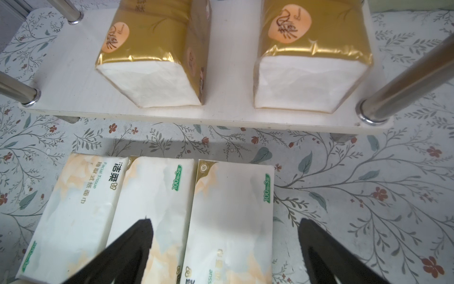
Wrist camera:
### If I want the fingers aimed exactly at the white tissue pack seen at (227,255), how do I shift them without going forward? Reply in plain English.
Slide 0.2 centimetres to the right and 7.0 centimetres down.

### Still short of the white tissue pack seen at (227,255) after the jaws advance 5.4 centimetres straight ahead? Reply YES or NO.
NO.

